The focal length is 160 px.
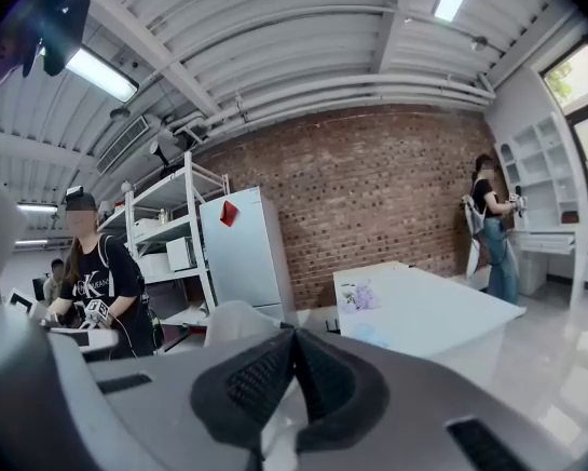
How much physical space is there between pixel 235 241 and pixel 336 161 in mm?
1300

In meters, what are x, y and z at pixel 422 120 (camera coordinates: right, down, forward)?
(1.549, -1.447, 1.472)

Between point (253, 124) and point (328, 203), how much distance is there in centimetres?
121.6

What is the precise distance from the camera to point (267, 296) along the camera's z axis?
110.1 centimetres

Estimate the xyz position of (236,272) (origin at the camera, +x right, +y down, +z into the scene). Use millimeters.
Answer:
(-420, 269, 1137)

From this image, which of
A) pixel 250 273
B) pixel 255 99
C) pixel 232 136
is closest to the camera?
pixel 250 273

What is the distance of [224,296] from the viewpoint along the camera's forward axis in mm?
1150

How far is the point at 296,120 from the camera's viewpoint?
5.657 ft

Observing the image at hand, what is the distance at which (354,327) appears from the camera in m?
0.502

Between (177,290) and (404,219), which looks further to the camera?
(177,290)

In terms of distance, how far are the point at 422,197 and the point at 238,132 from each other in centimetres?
224.0

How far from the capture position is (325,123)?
5.469ft

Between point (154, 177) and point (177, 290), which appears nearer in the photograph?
point (177, 290)

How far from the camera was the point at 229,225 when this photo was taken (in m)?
1.149

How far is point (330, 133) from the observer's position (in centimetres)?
165.6

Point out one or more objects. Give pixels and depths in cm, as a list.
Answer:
- brick wall (382, 201): 155.5 cm
- white fridge (247, 252): 112.6 cm

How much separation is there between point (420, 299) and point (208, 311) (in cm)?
150.4

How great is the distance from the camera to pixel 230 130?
163.2cm
